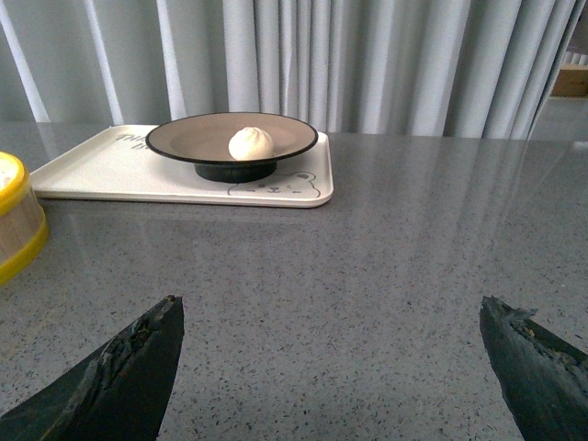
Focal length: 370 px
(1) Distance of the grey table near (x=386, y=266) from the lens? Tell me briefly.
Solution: Somewhere near 0.330 m.
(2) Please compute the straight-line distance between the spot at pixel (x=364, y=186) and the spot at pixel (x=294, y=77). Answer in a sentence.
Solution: The distance is about 0.282 m.
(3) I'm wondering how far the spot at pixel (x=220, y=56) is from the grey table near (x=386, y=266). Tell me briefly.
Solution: roughly 0.522 m
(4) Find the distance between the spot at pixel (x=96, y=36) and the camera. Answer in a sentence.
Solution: I'd say 0.618 m.
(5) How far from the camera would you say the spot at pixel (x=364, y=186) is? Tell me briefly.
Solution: Approximately 0.480 m.
